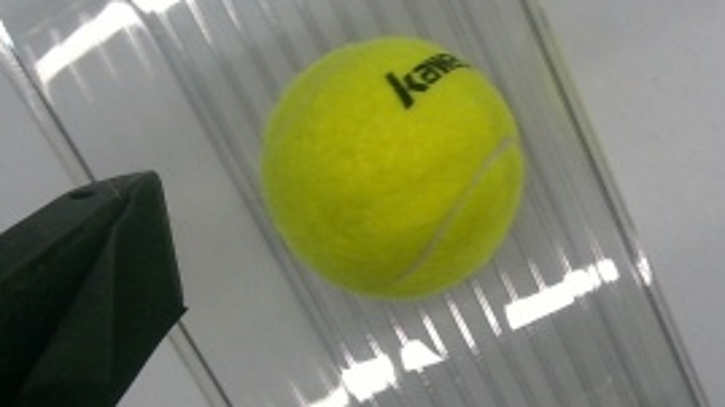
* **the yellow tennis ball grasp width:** 66mm
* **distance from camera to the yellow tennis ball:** 133mm
